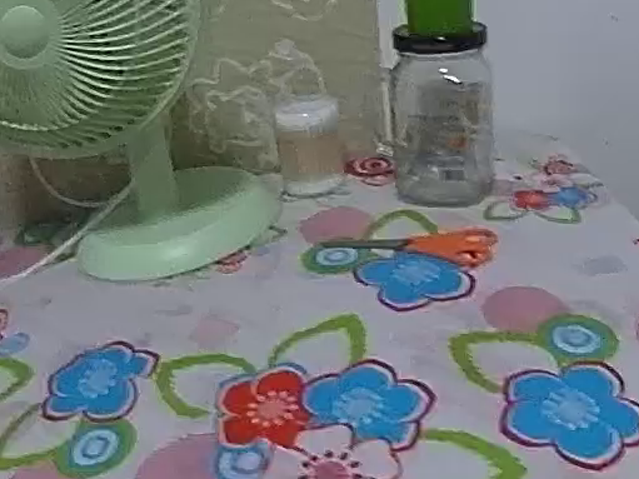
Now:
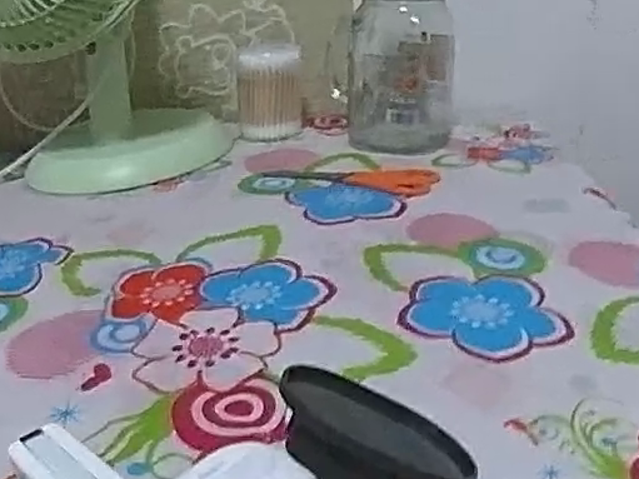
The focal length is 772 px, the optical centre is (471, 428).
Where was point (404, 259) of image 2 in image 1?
[489, 351]
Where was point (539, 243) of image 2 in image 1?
[607, 316]
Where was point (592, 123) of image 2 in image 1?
[620, 138]
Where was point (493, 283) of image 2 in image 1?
[575, 373]
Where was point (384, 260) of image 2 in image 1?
[471, 354]
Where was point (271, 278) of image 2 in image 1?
[369, 384]
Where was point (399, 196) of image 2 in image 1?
[464, 267]
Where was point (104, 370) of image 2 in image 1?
out of view
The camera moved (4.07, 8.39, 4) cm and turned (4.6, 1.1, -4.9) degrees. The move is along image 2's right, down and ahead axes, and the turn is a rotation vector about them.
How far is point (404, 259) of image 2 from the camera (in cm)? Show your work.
Same point in image 1: (489, 351)
Lens distortion: small
With the camera's turn undone = (489, 351) rotated by (-4.6, -1.1, 4.9) degrees = (478, 414)
Shift in y = 414 − 259 = 155 px
Pixels from centre = 414 − 428 = -14 px
Depth = (focal length × move down − pixels from centre × move ahead) / shift = (772 × 8.39 − (-14) × 4) / 155 = (6477.08 − (-56)) / 155 = 6533.08 / 155 = 42.1 cm
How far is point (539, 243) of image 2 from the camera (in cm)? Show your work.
Same point in image 1: (607, 316)
Lens distortion: small
With the camera's turn undone = (607, 316) rotated by (-4.6, -1.1, 4.9) degrees = (597, 390)
Shift in y = 390 − 243 = 147 px
Pixels from centre = 390 − 428 = -38 px
Depth = (focal length × move down − pixels from centre × move ahead) / shift = (772 × 8.39 − (-38) × 4) / 147 = (6477.08 − (-152)) / 147 = 6629.08 / 147 = 45.1 cm
